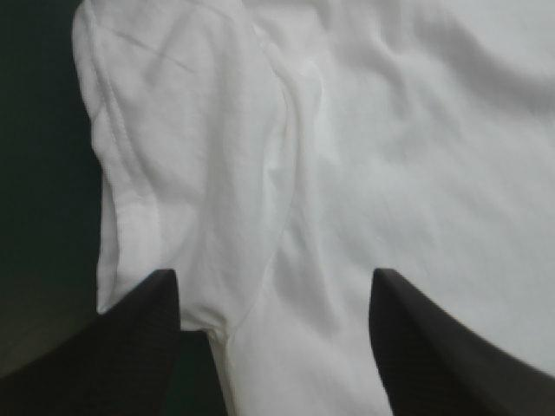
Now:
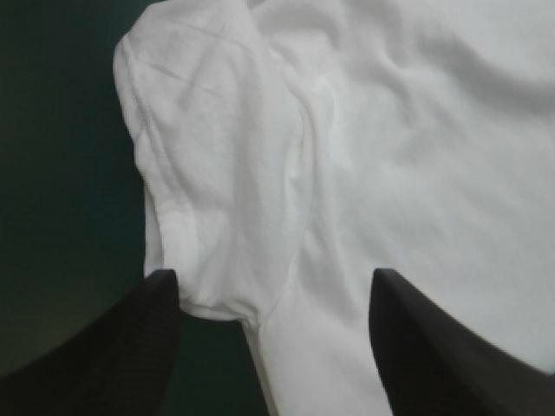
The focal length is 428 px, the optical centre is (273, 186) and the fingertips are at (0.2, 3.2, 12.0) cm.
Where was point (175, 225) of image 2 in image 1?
[135, 219]
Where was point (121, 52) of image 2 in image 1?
[82, 16]
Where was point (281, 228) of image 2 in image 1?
[257, 226]
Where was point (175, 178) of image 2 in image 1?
[138, 164]
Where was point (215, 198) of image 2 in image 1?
[183, 189]
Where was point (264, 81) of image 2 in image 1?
[245, 55]
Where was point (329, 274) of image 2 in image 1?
[308, 280]
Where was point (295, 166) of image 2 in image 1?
[275, 157]
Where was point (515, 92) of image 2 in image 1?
[515, 87]
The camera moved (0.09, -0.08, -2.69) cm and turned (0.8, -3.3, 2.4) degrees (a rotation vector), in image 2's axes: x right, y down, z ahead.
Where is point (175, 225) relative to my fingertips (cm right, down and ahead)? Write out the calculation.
Match in image 1: (135, 219)
Lens distortion: small, but the point shifts too little to triangulate reliably
Depth by eye ~ 22.6 cm
Right of the camera = (x - centre x) * depth / focal length = (175 - 273) * 22.6 / 428 = -5.2 cm
Down from the camera = (y - centre y) * depth / focal length = (225 - 186) * 22.6 / 428 = 2.1 cm
Offset = (right, down, depth) - fingertips = (-5.2, 2.1, 22.6) - (0.2, 3.2, 12.0) = (-5.4, -1.1, 10.6) cm
Would the fingertips close on that exact spot? no
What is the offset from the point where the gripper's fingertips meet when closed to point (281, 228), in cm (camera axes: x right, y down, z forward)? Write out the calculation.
Match in image 1: (257, 226)
Lens distortion: small
Corrected for the turn = (257, 226) rotated by (-0.8, 3.3, -2.4) degrees = (283, 232)
Disparity in y = 232 - 228 = 4 px, too small to triangulate
Depth by eye ~ 21.8 cm
Right of the camera = (x - centre x) * depth / focal length = (281 - 273) * 21.8 / 428 = 0.4 cm
Down from the camera = (y - centre y) * depth / focal length = (228 - 186) * 21.8 / 428 = 2.1 cm
Offset = (right, down, depth) - fingertips = (0.4, 2.1, 21.8) - (0.2, 3.2, 12.0) = (0.2, -1.1, 9.8) cm
Would the fingertips close on that exact spot? no
